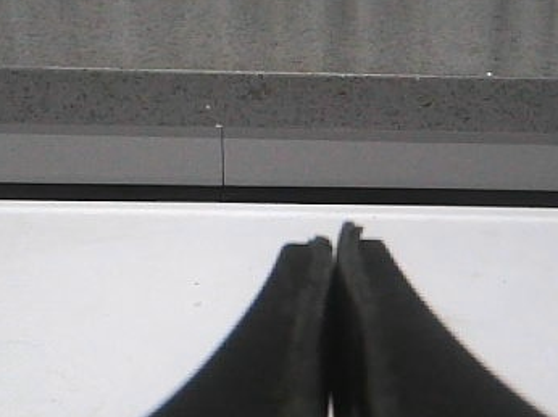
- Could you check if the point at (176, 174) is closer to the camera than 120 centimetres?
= Yes.
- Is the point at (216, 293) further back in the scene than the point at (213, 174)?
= No.
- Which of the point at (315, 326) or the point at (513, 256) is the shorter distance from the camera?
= point at (315, 326)
